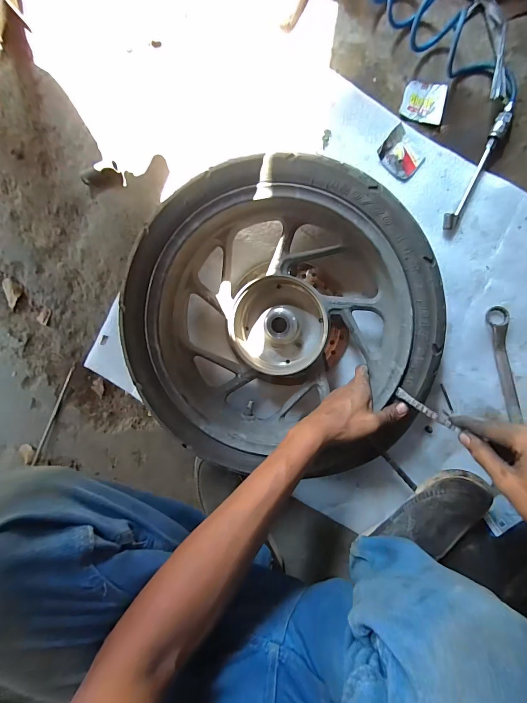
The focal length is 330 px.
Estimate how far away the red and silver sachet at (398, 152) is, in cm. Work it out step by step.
Opposite edges: (385, 138), (417, 170)
Real size ≈ 7.2 cm
Apparent size = √((417 - 385)² + (170 - 138)²) = 45 px
Depth = focal length · real size / apparent size = 330 · 7.2 / 45 = 52.8 cm
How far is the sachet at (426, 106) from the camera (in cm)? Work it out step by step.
Opposite edges: (402, 98), (444, 106)
Real size ≈ 6.8 cm
Apparent size = √((444 - 402)² + (106 - 98)²) = 43 px
Depth = focal length · real size / apparent size = 330 · 6.8 / 43 = 52.2 cm
